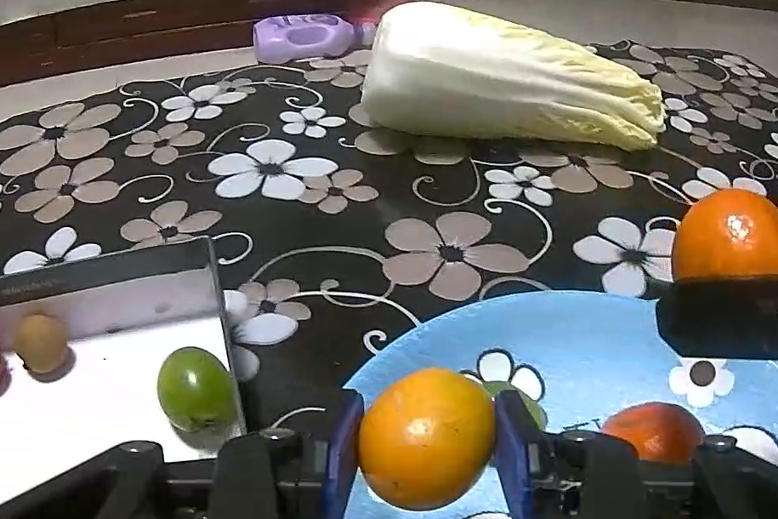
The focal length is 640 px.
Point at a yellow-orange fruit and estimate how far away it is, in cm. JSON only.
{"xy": [425, 436], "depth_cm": 13.0}
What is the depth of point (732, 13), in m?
2.44
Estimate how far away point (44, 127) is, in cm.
40.7
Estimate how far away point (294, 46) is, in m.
1.51
